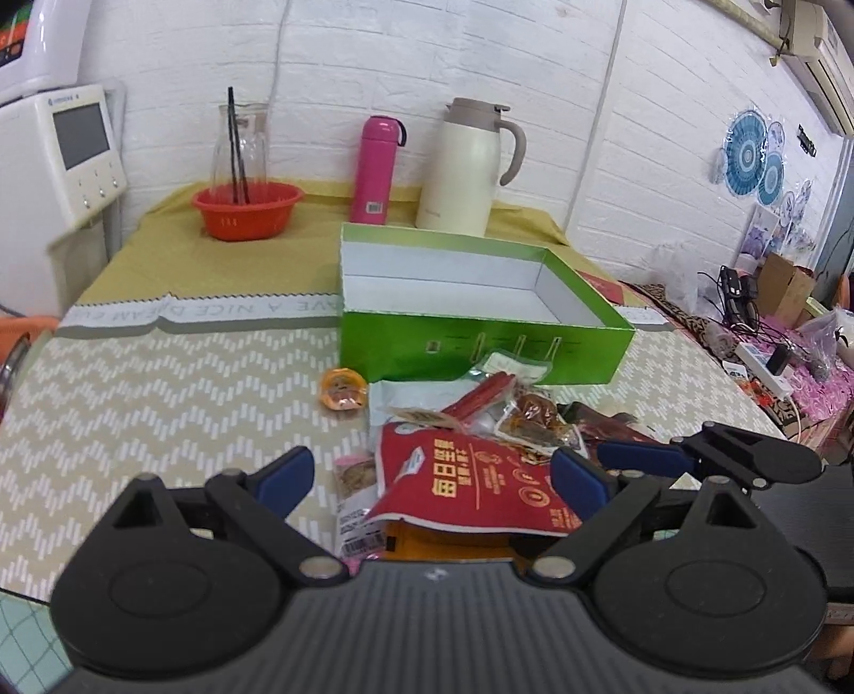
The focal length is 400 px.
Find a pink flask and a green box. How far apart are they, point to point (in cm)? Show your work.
Pink flask: pixel (384, 133), depth ≈ 57.9 cm
Green box: pixel (431, 302), depth ≈ 46.5 cm
Gap across the image ≈ 31.3 cm
Depth gap = 57.9 − 46.5 = 11.4 cm
Straight-line distance = √(gap across the image² + depth gap²) = √(31.3² + 11.4²) = 33.3 cm
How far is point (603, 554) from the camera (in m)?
0.062
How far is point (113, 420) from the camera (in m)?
0.222
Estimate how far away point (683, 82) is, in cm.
70.1
